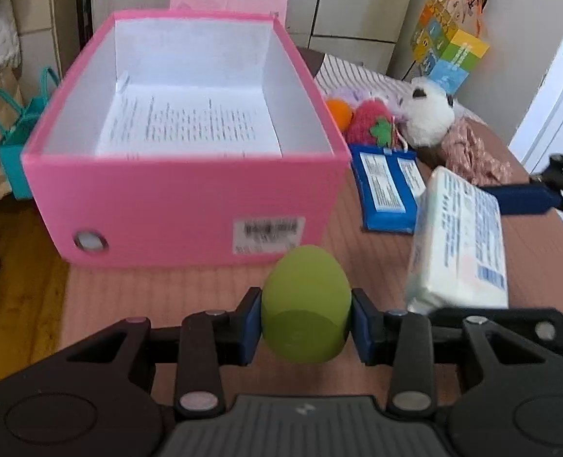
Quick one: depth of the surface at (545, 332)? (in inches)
4.0 inches.
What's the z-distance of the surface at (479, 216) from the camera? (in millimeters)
That's 159 millimeters.
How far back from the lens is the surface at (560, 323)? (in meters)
The surface at (560, 323) sits about 0.101 meters away.
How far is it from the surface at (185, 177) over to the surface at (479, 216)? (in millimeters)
~159 millimeters
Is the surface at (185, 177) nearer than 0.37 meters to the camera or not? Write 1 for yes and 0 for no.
1
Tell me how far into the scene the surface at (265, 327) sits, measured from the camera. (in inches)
Somewhere near 5.4 inches.
